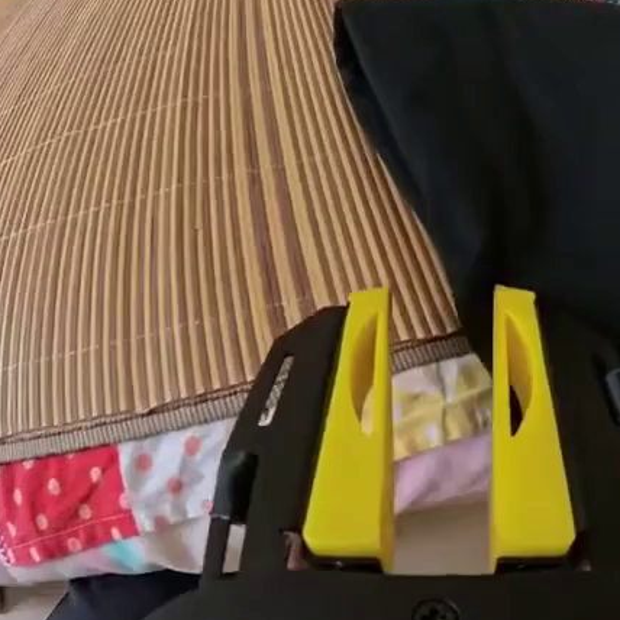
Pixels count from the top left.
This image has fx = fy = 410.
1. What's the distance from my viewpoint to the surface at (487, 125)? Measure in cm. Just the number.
20.9
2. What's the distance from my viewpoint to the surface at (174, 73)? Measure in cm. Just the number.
35.2
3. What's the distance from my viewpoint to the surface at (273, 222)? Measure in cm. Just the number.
27.0
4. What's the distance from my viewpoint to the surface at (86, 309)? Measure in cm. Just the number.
25.4
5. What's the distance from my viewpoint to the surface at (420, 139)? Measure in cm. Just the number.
21.2
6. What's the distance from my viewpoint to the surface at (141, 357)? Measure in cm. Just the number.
23.7
